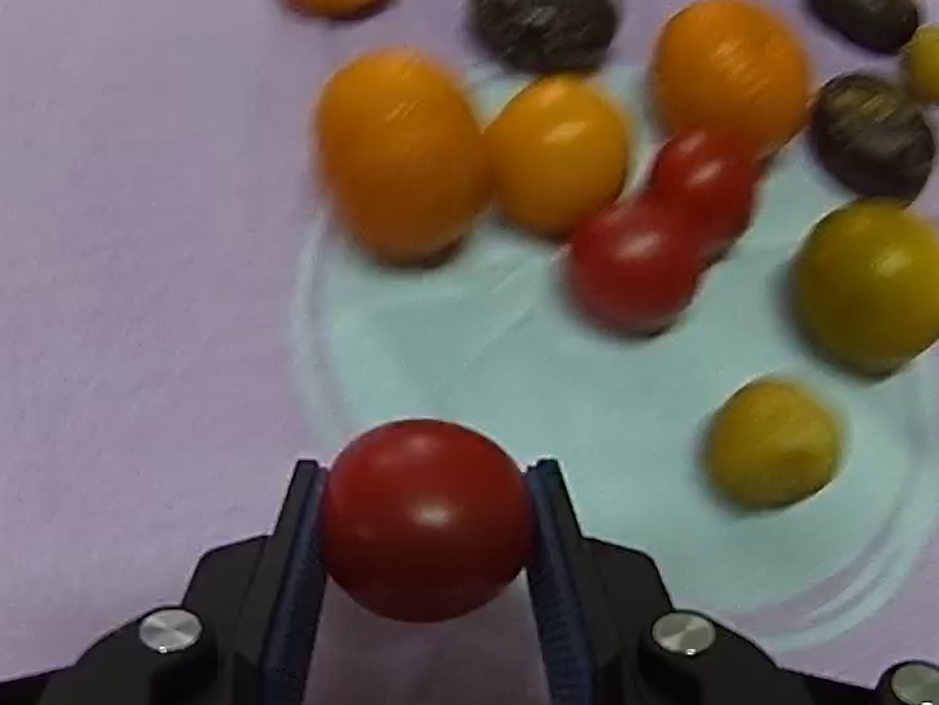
will need to grip the red tomato at (425, 506), how wide is it
Roughly is fine. About 0.03 meters across.
Depth to the yellowish fruit at (773, 441), please. Roughly is fine. It's about 0.14 meters away.
Now find how far the yellowish fruit at (773, 441) is from the red tomato at (425, 506). Roughly is fine. Looks like 0.08 meters.
